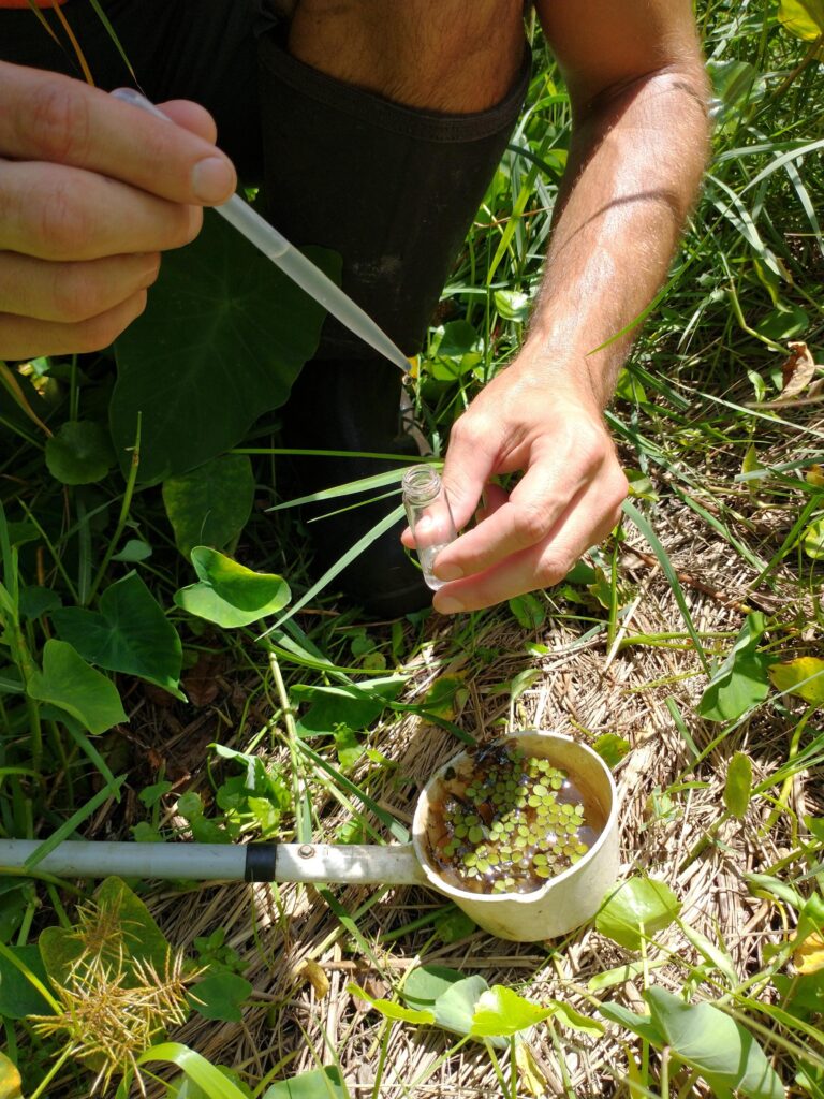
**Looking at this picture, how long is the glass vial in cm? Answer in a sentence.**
End to end, the glass vial spans about 4.6 cm.

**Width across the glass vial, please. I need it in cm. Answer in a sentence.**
Side to side, the width of the glass vial is about 1.5 cm.

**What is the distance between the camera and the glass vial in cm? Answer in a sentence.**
Measured from the camera, the glass vial is 53.8 cm away.

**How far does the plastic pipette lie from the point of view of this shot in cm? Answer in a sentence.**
The distance from the camera to the plastic pipette comes out to 51.9 cm.

